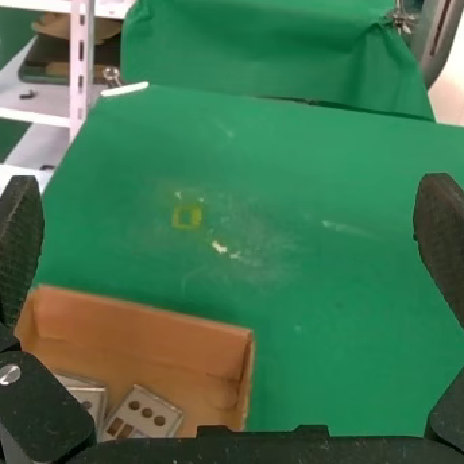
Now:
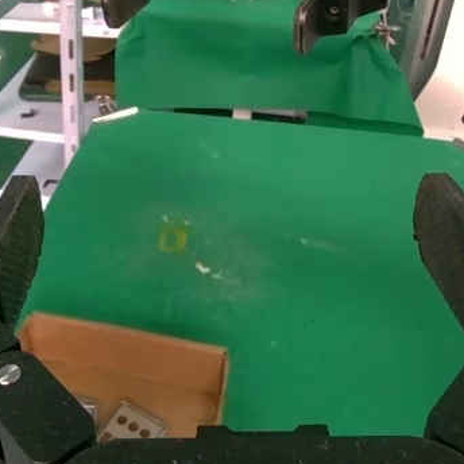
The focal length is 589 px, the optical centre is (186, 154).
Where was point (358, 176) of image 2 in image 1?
[381, 159]
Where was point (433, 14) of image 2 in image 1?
[444, 11]
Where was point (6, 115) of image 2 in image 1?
[4, 96]
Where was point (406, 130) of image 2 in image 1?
[422, 120]
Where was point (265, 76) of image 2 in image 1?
[275, 62]
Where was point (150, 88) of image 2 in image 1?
[159, 66]
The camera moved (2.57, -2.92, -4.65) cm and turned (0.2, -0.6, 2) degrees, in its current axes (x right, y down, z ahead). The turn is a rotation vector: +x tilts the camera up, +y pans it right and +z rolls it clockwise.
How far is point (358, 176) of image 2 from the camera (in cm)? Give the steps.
In image 1: (381, 159)
Lens distortion: small
With the camera's turn undone = (381, 159) rotated by (-0.2, 0.6, -2) degrees = (388, 154)
Disparity in x = 388 - 358 = 30 px
Pixels from centre = 388 - 186 = 202 px
Depth = (focal length * move right - pixels from centre * move ahead) / disparity = (589 * 2.57 - 202 * (-4.65)) / 30 = (1513.73 - (-939.3)) / 30 = 2453.03 / 30 = 81.8 cm
